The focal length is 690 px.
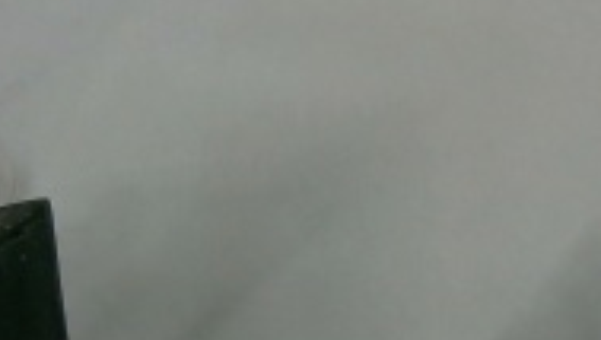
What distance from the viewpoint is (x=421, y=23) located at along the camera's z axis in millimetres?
158

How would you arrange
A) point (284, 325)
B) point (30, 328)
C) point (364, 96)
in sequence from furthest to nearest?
point (364, 96) > point (284, 325) > point (30, 328)

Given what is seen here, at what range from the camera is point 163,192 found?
0.433 feet

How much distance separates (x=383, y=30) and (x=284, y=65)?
0.025m

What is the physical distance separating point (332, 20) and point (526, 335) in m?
0.080

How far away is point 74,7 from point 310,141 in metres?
0.060

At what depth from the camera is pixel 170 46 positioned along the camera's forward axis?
0.150 metres

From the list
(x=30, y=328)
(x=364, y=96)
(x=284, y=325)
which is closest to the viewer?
(x=30, y=328)

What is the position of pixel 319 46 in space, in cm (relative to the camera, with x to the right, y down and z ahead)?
(0.4, -2.7, 15.3)

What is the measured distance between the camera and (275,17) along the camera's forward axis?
15.6 centimetres

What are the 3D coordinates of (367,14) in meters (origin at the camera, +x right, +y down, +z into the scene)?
(0.015, -0.035, 0.159)

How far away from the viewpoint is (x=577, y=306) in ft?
0.412

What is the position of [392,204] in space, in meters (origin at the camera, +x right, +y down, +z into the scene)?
(0.018, 0.007, 0.134)

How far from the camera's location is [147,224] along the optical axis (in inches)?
5.06

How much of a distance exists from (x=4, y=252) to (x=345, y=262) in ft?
0.211

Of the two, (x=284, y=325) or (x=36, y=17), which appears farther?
(x=36, y=17)

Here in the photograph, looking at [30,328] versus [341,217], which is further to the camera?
[341,217]

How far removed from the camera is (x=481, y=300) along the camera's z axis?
12.5cm

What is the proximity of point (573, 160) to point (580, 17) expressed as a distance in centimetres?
4.1

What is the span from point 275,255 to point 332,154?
2.5 centimetres

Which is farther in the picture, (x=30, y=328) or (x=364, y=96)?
(x=364, y=96)

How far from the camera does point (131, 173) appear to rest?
13.4 centimetres

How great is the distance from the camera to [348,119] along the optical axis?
0.144m
